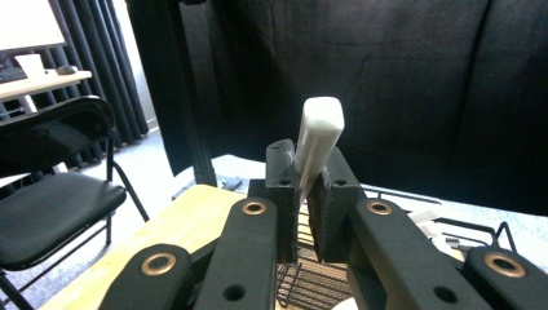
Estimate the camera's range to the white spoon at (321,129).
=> 7.0 centimetres
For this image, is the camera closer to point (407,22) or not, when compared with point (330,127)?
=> no
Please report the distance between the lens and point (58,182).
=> 100.9 centimetres
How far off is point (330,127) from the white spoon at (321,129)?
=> 0.2 centimetres
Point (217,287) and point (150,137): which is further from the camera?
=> point (150,137)
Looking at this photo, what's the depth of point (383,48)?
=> 104.4 centimetres
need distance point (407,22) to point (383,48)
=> 11.3 centimetres
